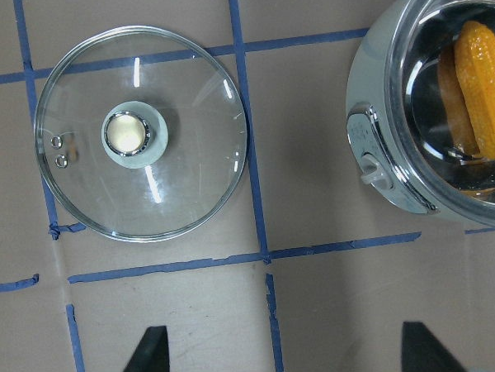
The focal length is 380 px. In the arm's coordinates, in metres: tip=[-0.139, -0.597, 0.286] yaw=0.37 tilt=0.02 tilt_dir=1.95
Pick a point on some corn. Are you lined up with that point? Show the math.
Corn: at (458, 118)
Spot straight below the gripper: (263, 225)
Error right in the picture ≈ 0.198 m
Error up in the picture ≈ 0.114 m
Picture right, in the arm's axes = (cos(yaw), sin(yaw)) = (cos(0.37), sin(0.37)) = (0.932, 0.362)
Picture up, in the arm's axes = (-sin(yaw), cos(yaw)) = (-0.362, 0.932)
Move = error right * picture right + error up * picture up = 0.198 * (0.932, 0.362) + 0.114 * (-0.362, 0.932) = (0.143, 0.178) m
Target = tip + move = (-0.139, -0.597) + (0.143, 0.178) = (0.004, -0.419) m
Distance to move = sqrt(0.143^2 + 0.178^2) = 0.228 m
Lined up (within 0.02 m)? 0.228 >= 0.02, so no
